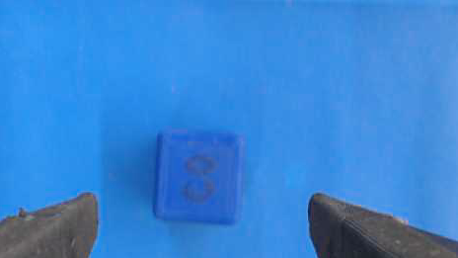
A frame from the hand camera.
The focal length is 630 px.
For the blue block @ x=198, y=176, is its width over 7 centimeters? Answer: Nope.
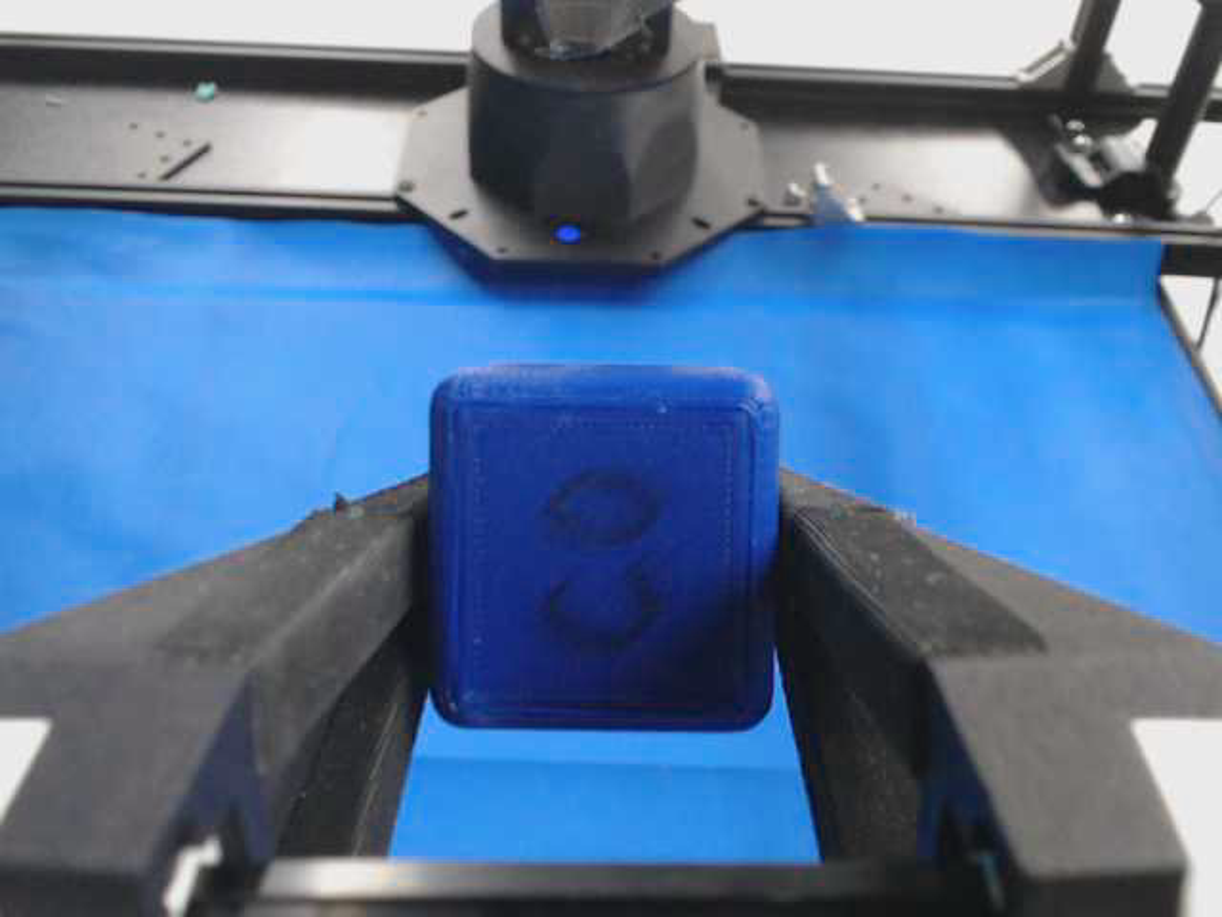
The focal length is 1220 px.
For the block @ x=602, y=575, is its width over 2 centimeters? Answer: Yep.
